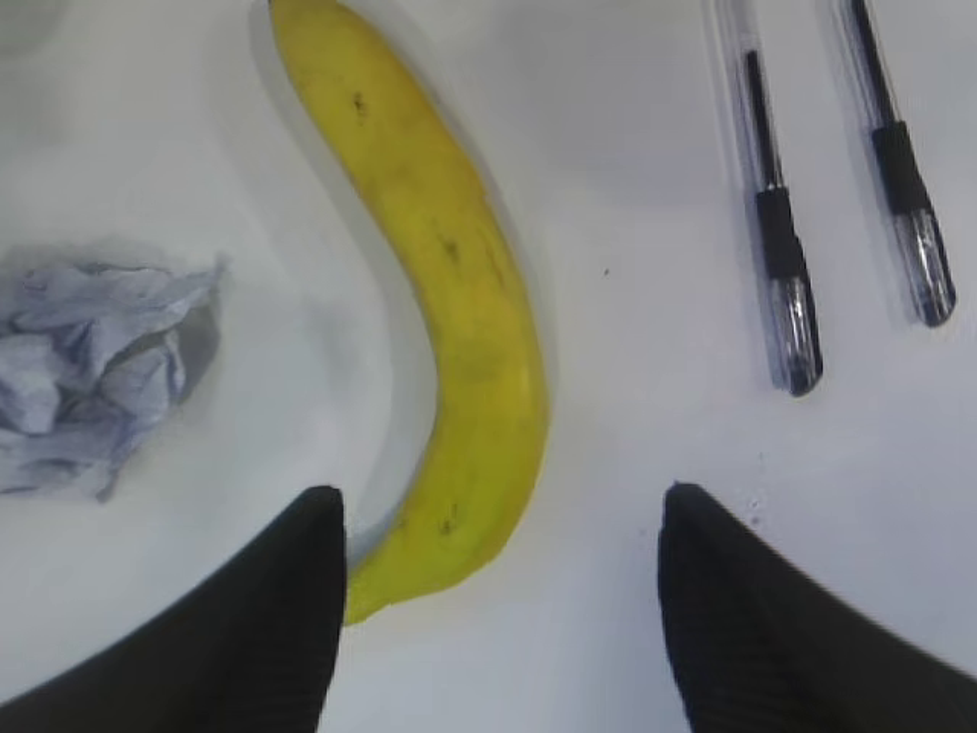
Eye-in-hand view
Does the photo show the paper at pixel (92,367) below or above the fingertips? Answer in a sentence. In the photo, the paper at pixel (92,367) is above the fingertips.
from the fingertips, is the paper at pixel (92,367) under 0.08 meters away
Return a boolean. False
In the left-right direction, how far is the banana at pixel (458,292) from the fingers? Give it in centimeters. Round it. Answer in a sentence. The arm's lateral step to align the jaws with the banana at pixel (458,292) is 1 centimeter to the left.
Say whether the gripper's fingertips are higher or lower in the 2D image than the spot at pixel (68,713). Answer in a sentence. In the 2D image, the gripper's fingertips appear higher than the spot at pixel (68,713).
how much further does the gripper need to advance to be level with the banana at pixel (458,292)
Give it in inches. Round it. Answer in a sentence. The gripper's remaining advance to be level with the banana at pixel (458,292) is 4 inches.
